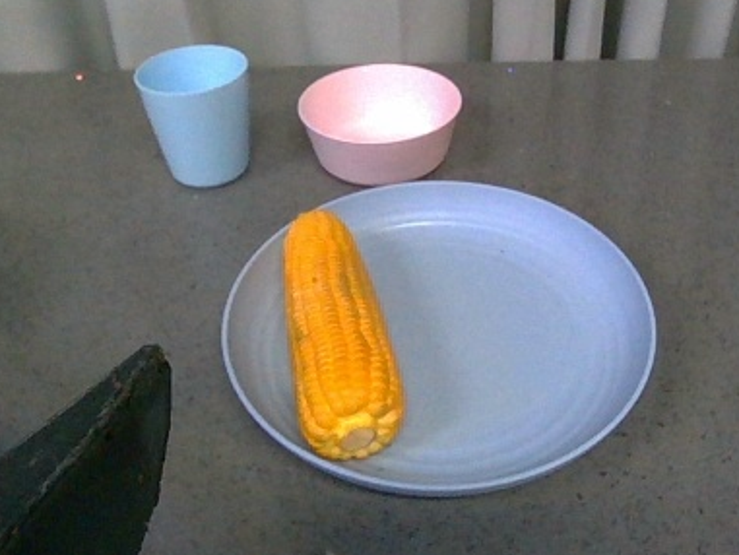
1. From the camera's viewpoint, would 'go right of the cup' be a good hint for finding the corn?
(a) yes (b) no
a
2. For an observer way out past the cup and the corn, facing the camera, which would be the foreground object, the cup or the corn?
(a) the corn (b) the cup
b
3. Numbering the items starting from the image's left edge, which gets number 1, the corn or the cup?
(a) the cup (b) the corn
a
4. In pixel coordinates with the origin at the top-left and y increasing downward, which has the smaller y value: the corn or the cup?
(a) the corn (b) the cup
b
